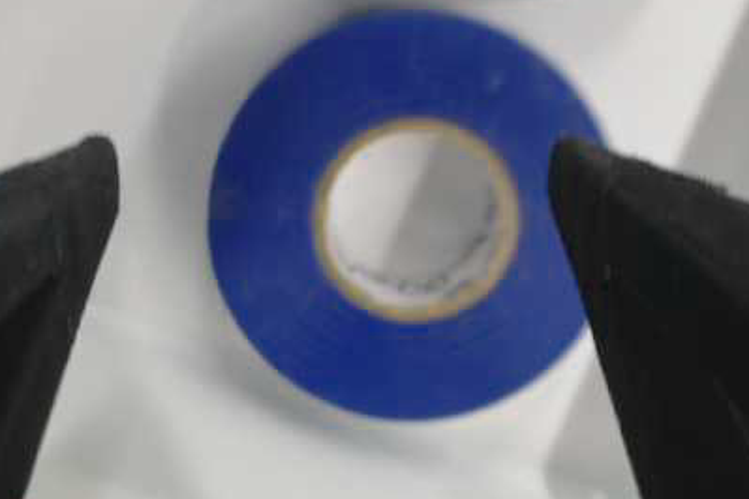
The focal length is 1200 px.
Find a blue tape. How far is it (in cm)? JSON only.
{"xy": [273, 244], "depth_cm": 21.4}
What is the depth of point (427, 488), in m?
0.23
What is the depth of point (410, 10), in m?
0.21
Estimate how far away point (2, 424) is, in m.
0.13
